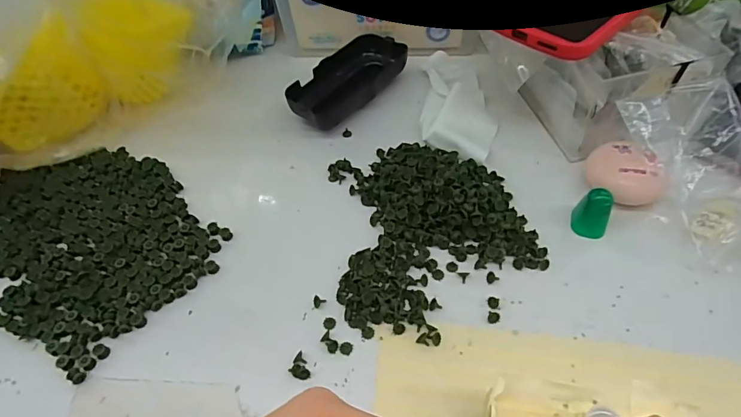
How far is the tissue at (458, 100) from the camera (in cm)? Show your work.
Edges: (435, 52), (482, 162)
Actual span ~ 9.6 cm
Span in the image = sqrt((482 - 435)**2 + (162 - 52)**2) = 120 px
Focal length ~ 450 px
Distance from the camera = focal length * actual span / span in the image = 450 * 9.6 / 120 = 36.0 cm
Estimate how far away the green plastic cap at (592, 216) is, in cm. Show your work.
Edges: (599, 187), (584, 237)
Actual span ~ 3.2 cm
Span in the image = sqrt((599 - 584)**2 + (237 - 187)**2) = 52 px
Distance from the camera = focal length * actual span / span in the image = 450 * 3.2 / 52 = 27.7 cm
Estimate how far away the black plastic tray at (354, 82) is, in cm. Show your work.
Edges: (298, 116), (395, 40)
Actual span ~ 10.2 cm
Span in the image = sqrt((395 - 298)**2 + (116 - 40)**2) = 123 px
Distance from the camera = focal length * actual span / span in the image = 450 * 10.2 / 123 = 37.3 cm
